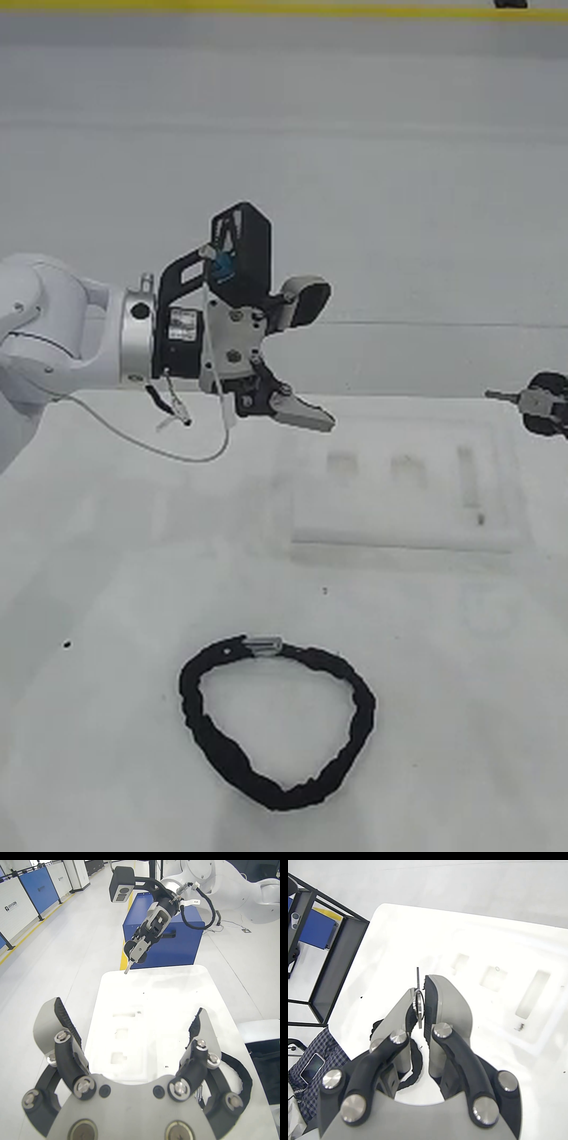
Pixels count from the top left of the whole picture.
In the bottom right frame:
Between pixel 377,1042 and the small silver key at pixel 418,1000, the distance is 1.5 inches.
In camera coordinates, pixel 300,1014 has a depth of 90.9 inches.
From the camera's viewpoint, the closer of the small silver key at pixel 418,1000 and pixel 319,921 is the small silver key at pixel 418,1000.
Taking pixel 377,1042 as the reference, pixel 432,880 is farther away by 48.6 inches.
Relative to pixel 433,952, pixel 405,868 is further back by 40.1 inches.
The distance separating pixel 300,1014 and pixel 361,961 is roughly 86.0 inches.
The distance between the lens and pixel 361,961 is 27.9 inches.
